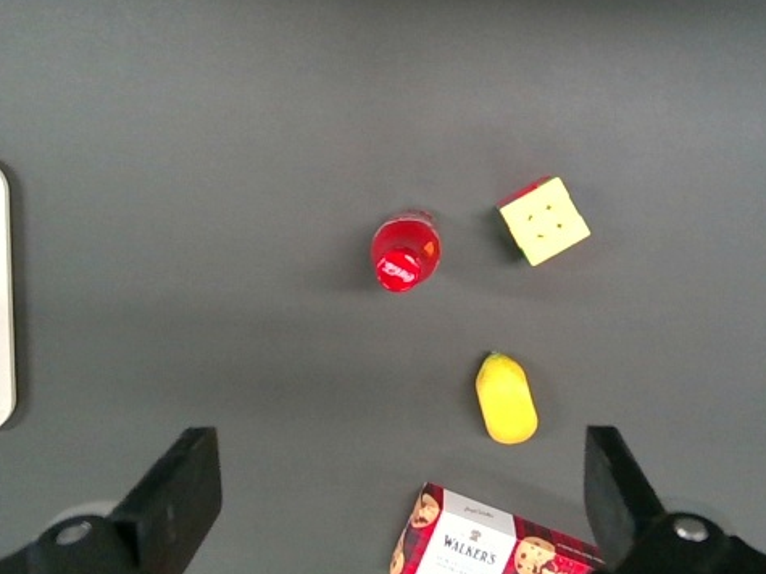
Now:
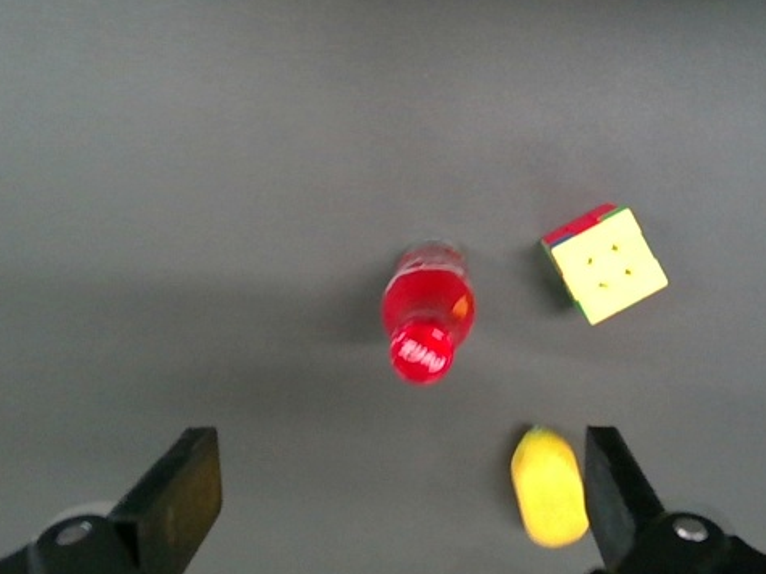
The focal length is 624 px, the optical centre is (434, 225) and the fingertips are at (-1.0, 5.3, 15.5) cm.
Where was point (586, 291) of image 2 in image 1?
[527, 240]
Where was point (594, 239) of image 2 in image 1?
[532, 201]
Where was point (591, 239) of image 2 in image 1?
[530, 201]
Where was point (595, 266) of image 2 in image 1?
[534, 222]
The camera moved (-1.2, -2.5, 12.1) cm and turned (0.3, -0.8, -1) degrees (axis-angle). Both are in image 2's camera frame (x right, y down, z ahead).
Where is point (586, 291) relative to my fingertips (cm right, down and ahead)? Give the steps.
In image 1: (527, 240)
Lens distortion: small
Corrected for the turn = (527, 240) rotated by (-0.3, 0.8, 1) degrees = (536, 245)
Shift in x = 536 - 586 = -50 px
Pixels from centre = 536 - 434 = 102 px
Depth = (focal length * move right - pixels from centre * move ahead) / shift = (624 * (-1.2) - 102 * 12.1) / (-50) = (-748.8 - 1234.2) / (-50) = -1983 / (-50) = 39.7 cm
Right of the camera = (x - centre x) * depth / focal length = (586 - 434) * 39.7 / 624 = 9.7 cm
Down from the camera = (y - centre y) * depth / focal length = (291 - 225) * 39.7 / 624 = 4.2 cm
Offset = (right, down, depth) - fingertips = (9.7, 4.2, 39.7) - (-1.0, 5.3, 15.5) = (10.7, -1.1, 24.2) cm
Would closing now pinch that exact spot? no
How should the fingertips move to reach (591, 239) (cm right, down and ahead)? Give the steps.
In image 1: (530, 201)
Lens distortion: small
Corrected for the turn = (530, 201) rotated by (-0.3, 0.8, 1) degrees = (539, 206)
Shift in x = 539 - 591 = -52 px
Pixels from centre = 539 - 434 = 105 px
Depth = (focal length * move right - pixels from centre * move ahead) / shift = (624 * (-1.2) - 105 * 12.1) / (-52) = (-748.8 - 1270.5) / (-52) = -2019.3 / (-52) = 38.8 cm
Right of the camera = (x - centre x) * depth / focal length = (591 - 434) * 38.8 / 624 = 9.8 cm
Down from the camera = (y - centre y) * depth / focal length = (239 - 225) * 38.8 / 624 = 0.9 cm
Offset = (right, down, depth) - fingertips = (9.8, 0.9, 38.8) - (-1.0, 5.3, 15.5) = (10.8, -4.4, 23.3) cm
Would closing now pinch that exact spot? no
